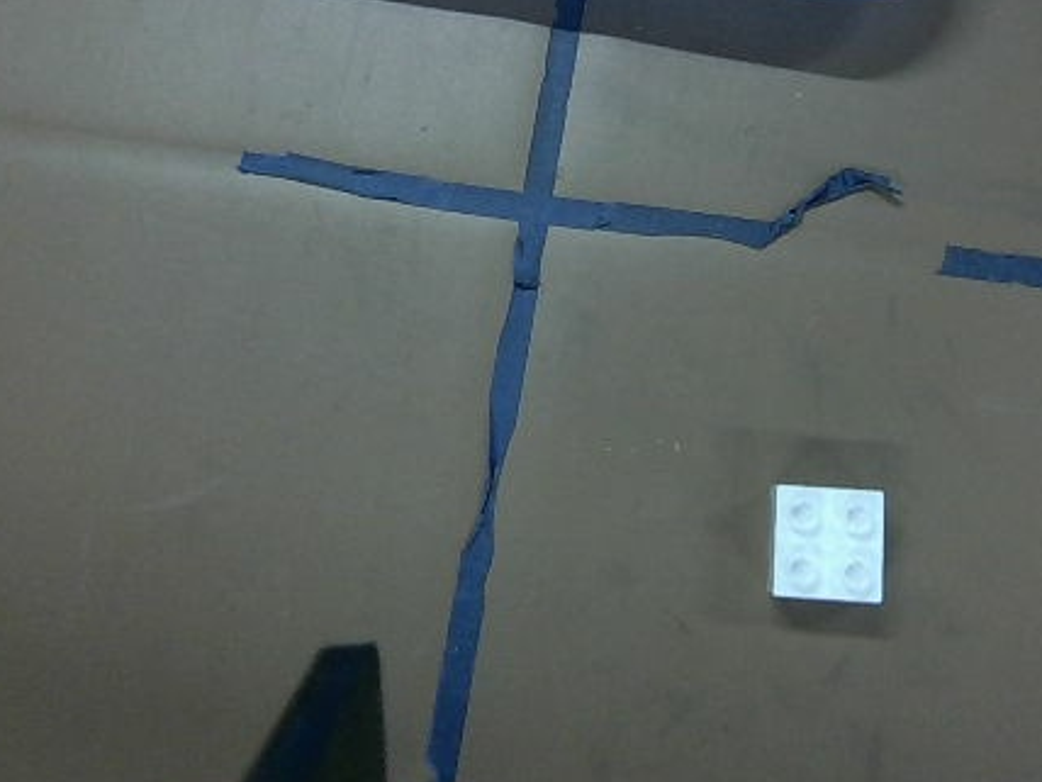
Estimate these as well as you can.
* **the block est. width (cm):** 3.2
